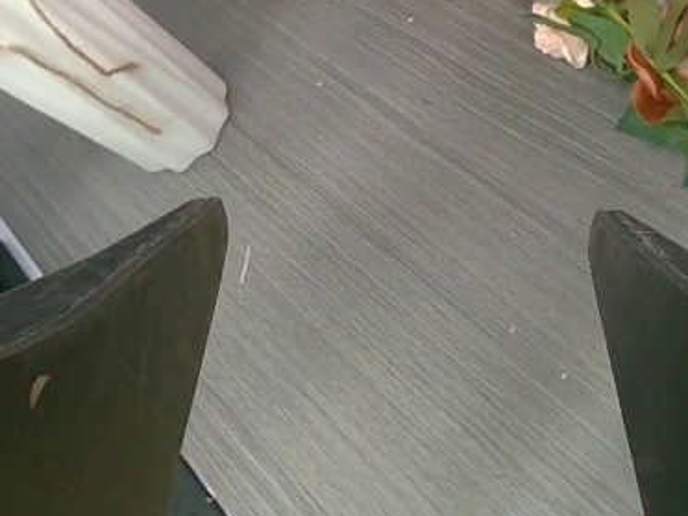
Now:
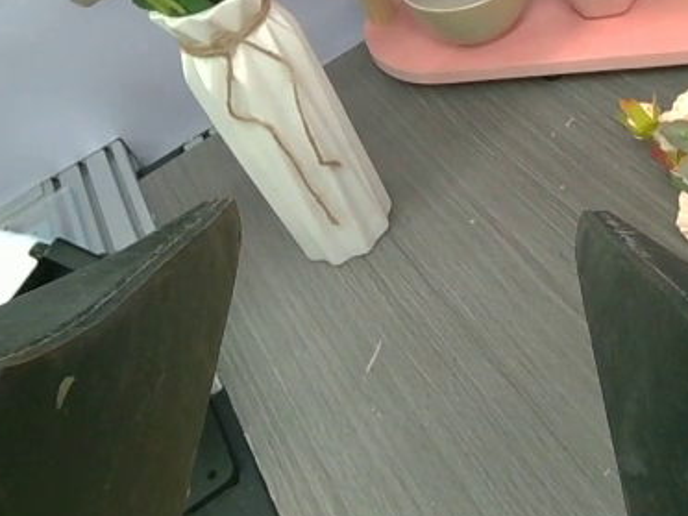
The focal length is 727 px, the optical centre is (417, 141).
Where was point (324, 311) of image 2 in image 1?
hidden
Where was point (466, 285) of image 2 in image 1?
[328, 160]
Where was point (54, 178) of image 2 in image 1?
out of view
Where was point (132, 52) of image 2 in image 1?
out of view
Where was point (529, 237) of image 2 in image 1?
[385, 88]
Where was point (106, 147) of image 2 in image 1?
out of view
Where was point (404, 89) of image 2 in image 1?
out of view
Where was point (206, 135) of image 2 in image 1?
hidden
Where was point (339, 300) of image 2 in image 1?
hidden
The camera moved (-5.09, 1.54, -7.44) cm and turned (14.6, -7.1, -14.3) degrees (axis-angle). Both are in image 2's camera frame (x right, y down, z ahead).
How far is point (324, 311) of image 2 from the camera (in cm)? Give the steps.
In image 1: hidden, so can't triangulate
Estimated depth ~ 53.4 cm
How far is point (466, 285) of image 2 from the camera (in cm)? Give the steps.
In image 1: (328, 160)
Lens distortion: small
Corrected for the turn = (328, 160) rotated by (-14.6, 7.1, 14.3) degrees = (391, 336)
Disparity in x = 391 - 466 = -75 px
Pixels from centre = 391 - 417 = -26 px
Depth = (focal length * move right - pixels from centre * move ahead) / disparity = (727 * (-5.09) - (-26) * (-7.44)) / (-75) = (-3700.43 - 193.44) / (-75) = -3893.87 / (-75) = 51.9 cm
